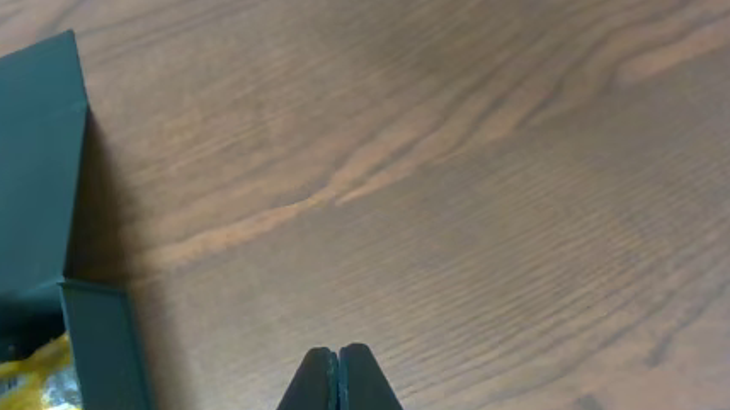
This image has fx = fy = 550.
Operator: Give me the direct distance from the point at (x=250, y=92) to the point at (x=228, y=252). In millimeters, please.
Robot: Approximately 129 mm.
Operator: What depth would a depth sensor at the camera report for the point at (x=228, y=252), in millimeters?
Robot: Approximately 407 mm.
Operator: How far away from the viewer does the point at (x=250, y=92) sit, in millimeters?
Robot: Approximately 436 mm.
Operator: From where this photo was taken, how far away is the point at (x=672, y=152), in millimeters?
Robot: Approximately 397 mm.
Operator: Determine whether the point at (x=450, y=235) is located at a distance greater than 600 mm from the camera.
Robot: No.
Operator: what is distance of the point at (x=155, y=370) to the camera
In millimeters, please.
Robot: Approximately 392 mm.
